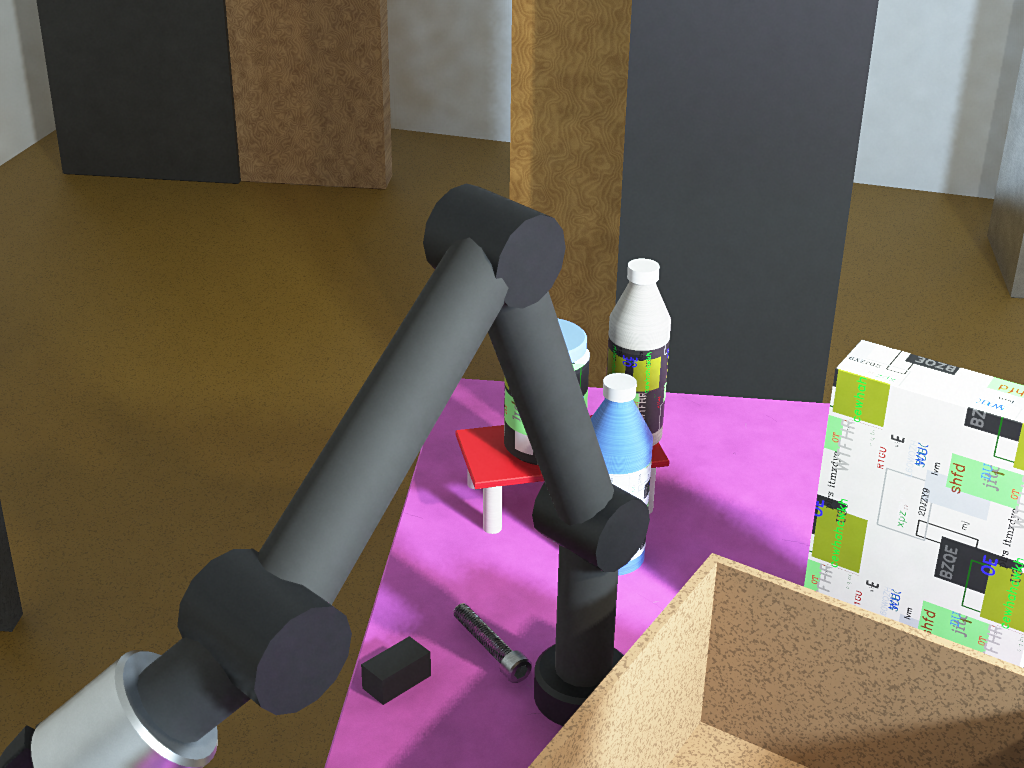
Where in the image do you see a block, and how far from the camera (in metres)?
(396, 670), 1.252 metres

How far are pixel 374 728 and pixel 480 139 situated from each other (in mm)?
3426

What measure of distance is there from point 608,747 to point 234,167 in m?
3.322

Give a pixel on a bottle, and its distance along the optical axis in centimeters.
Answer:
[642, 341], 142.1 centimeters

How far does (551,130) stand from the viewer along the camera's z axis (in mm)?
2508

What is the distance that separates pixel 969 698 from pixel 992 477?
0.163 meters

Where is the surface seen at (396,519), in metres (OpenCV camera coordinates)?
(-0.219, 0.257, 2.811)

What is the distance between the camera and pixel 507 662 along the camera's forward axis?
4.170 feet

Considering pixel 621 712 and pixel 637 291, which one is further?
pixel 637 291

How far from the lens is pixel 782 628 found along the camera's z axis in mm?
1146

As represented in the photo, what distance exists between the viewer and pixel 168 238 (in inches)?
152.28

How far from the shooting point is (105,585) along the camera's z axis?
8.627ft

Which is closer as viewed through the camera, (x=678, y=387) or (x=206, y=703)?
(x=206, y=703)

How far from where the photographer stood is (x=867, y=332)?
3474 mm

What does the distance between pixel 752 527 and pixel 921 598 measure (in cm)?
30.8

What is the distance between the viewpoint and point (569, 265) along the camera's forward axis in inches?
103.63

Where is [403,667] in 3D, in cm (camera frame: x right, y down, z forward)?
(-9.2, 24.0, 125.5)

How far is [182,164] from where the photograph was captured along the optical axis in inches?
164.01

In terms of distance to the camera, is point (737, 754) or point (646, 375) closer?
point (737, 754)
